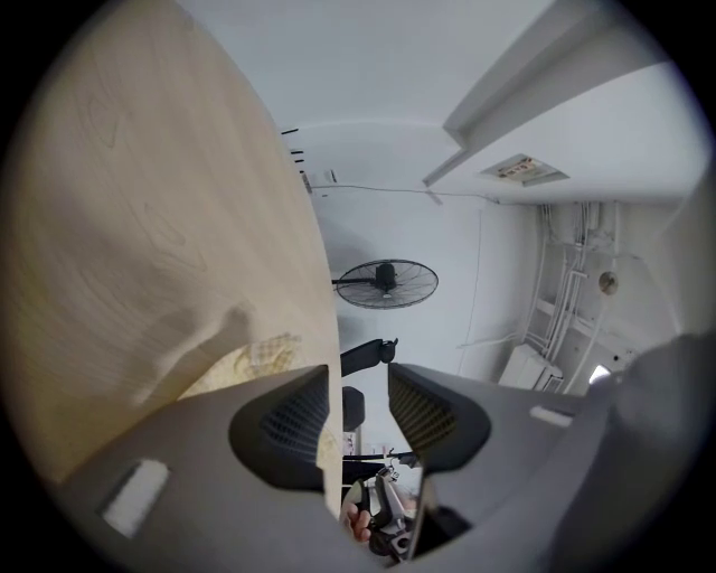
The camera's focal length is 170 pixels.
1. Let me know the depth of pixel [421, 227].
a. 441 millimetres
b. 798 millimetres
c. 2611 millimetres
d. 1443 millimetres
d
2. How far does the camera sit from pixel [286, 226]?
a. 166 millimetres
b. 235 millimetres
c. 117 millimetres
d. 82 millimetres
b
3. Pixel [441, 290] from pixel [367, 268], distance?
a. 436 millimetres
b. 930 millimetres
b
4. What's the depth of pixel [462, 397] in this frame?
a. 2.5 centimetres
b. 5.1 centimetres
b
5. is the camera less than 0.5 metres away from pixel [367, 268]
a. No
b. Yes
a
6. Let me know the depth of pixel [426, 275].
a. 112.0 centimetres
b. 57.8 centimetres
a
